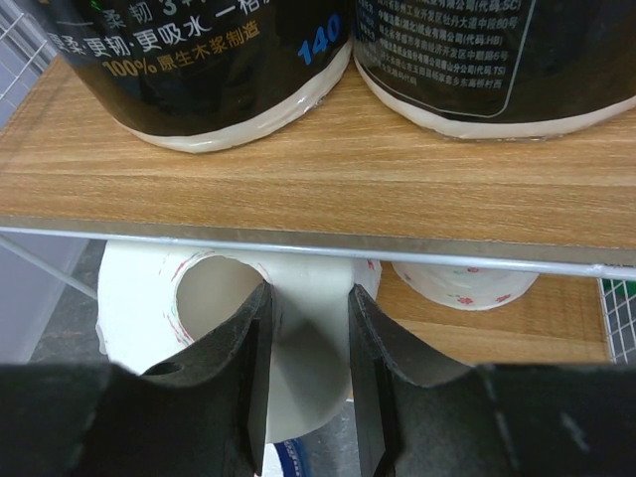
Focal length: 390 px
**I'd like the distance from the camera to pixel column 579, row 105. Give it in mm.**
98 millimeters

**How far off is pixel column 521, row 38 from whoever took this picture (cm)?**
8.4 centimeters

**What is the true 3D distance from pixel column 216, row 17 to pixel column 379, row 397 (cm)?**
9.5 centimeters

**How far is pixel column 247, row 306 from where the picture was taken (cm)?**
11.8 centimeters

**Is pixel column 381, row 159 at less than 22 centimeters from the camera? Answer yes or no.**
yes

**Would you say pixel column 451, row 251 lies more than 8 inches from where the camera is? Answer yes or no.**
no

